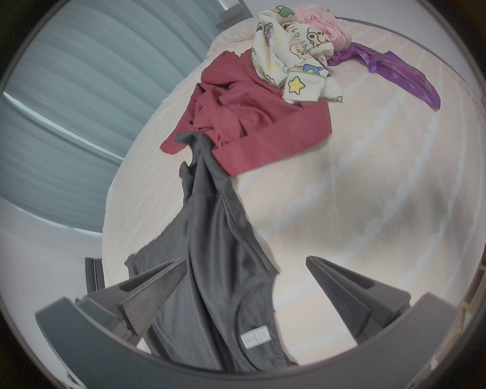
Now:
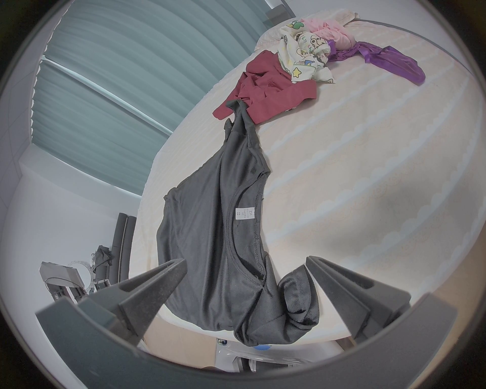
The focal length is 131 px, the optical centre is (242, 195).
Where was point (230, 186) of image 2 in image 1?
[218, 296]
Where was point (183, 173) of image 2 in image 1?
[140, 235]
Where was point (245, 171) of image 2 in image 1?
[234, 267]
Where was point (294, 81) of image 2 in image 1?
[290, 100]
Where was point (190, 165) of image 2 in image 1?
[145, 223]
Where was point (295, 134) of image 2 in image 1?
[307, 202]
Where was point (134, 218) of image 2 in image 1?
[102, 261]
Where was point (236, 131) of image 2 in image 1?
[202, 194]
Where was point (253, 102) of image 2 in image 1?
[222, 137]
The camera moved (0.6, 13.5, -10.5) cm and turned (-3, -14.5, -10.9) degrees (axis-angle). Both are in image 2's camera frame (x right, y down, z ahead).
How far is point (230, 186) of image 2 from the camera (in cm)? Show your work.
Match in image 1: (218, 296)
Lens distortion: too large to triangulate
Depth ≈ 25.7 cm
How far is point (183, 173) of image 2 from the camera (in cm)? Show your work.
Match in image 1: (140, 235)
Lens distortion: too large to triangulate
Depth ≈ 49.7 cm
